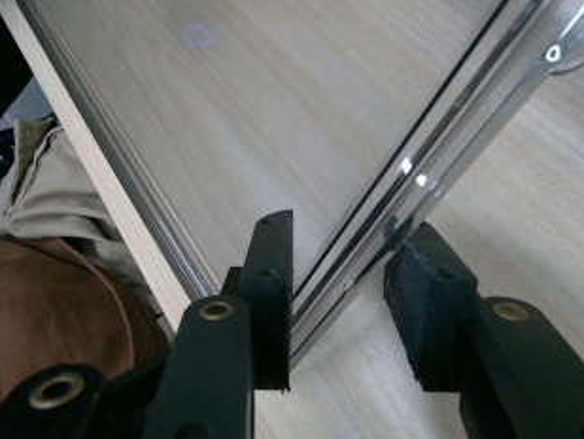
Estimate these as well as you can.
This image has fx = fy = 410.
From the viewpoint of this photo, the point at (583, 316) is 101mm away.
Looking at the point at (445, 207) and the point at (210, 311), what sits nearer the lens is the point at (210, 311).
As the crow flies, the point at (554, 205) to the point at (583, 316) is 29mm.
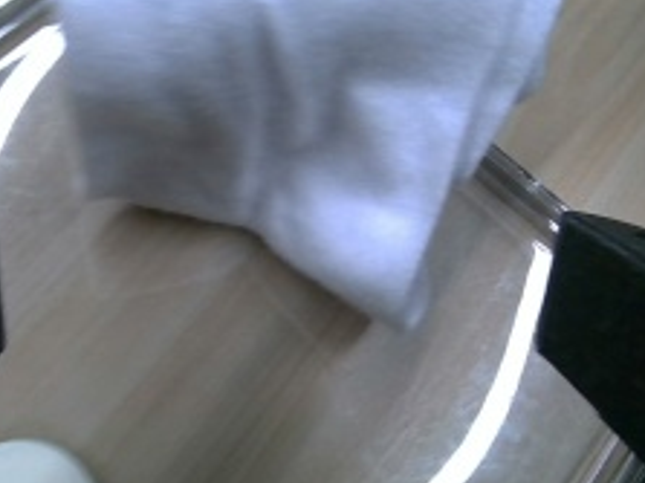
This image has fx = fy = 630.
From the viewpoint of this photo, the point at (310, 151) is 124mm away.
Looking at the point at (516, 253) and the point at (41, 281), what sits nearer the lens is the point at (41, 281).
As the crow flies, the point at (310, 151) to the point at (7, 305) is 81mm.
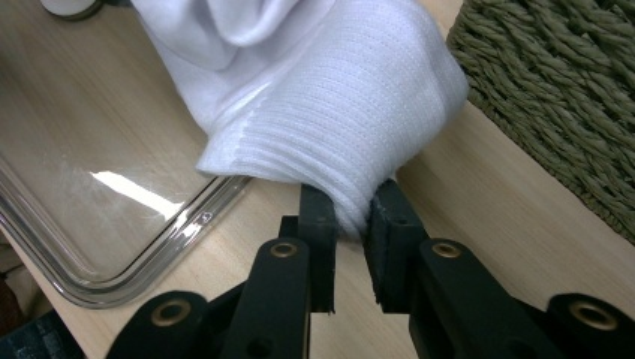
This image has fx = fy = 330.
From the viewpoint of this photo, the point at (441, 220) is 143mm away.
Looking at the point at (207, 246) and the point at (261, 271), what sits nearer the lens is the point at (261, 271).
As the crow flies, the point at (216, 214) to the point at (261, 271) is 97mm.
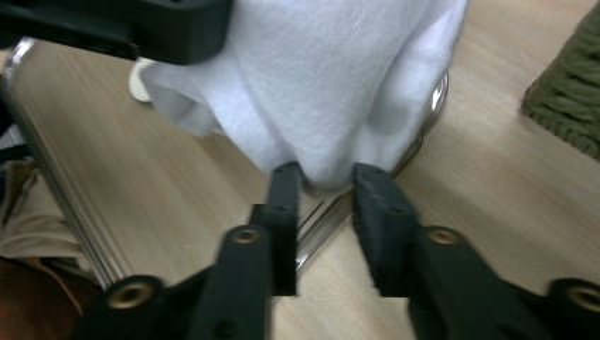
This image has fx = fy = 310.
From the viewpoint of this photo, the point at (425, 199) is 128mm away.
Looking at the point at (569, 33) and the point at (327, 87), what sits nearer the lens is the point at (327, 87).
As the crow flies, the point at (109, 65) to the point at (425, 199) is 226mm.
